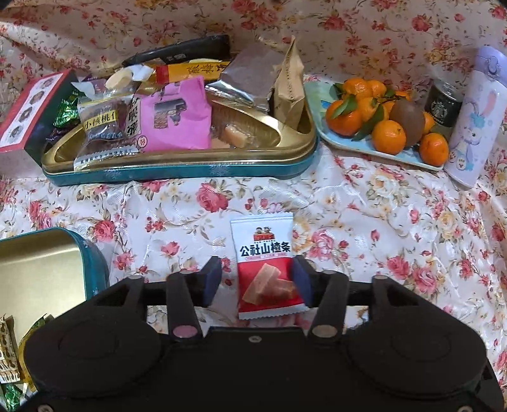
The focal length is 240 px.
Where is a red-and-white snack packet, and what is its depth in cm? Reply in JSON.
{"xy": [263, 238], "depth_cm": 16.9}
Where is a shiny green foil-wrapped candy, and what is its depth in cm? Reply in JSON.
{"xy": [67, 113], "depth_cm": 18.4}
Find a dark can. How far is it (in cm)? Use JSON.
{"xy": [444, 100], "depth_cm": 22.0}
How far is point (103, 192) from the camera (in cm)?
18.5
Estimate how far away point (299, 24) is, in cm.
22.3
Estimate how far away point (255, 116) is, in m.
0.20
